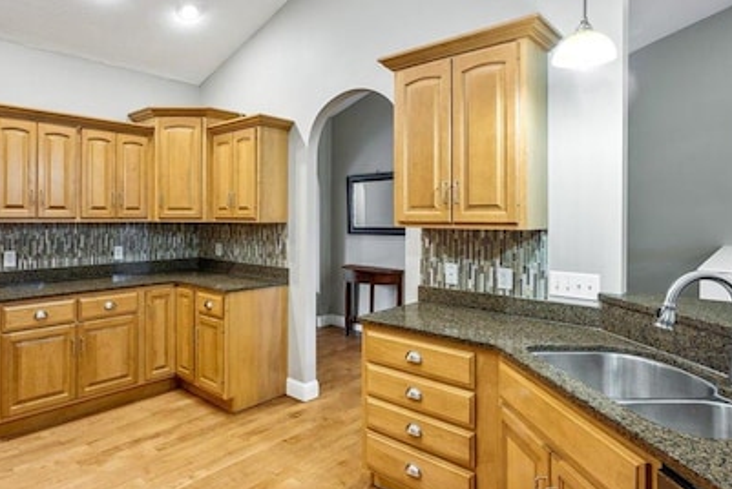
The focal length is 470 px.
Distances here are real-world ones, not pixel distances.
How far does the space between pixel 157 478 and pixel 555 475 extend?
2.01 meters

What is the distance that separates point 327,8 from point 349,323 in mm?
3546

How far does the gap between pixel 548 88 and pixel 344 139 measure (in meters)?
3.57

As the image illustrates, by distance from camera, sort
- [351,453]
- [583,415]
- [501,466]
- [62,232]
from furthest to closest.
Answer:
[62,232], [351,453], [501,466], [583,415]

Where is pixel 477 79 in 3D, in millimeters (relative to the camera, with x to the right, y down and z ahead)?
(521, -823, 2395)

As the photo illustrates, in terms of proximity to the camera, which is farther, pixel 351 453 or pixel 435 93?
pixel 351 453

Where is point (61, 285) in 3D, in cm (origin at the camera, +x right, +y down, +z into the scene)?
(-225, 30, 314)

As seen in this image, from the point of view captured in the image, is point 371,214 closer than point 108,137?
No

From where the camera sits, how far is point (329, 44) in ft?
11.2

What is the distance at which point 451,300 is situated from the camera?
290 cm

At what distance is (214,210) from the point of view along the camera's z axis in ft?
12.3

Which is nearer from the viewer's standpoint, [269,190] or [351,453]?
[351,453]

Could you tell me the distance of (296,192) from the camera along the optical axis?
12.1 feet

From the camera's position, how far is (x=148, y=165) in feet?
12.1

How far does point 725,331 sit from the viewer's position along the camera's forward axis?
71.2 inches

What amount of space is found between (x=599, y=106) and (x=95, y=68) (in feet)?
12.2

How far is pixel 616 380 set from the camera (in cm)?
214

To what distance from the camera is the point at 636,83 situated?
5.52m

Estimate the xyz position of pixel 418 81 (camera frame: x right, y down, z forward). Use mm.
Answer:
(261, -890, 2568)

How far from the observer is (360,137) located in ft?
18.7

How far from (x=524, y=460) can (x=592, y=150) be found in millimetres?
1466

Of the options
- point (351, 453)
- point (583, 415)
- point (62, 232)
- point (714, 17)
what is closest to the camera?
point (583, 415)

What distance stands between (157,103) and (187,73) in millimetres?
408
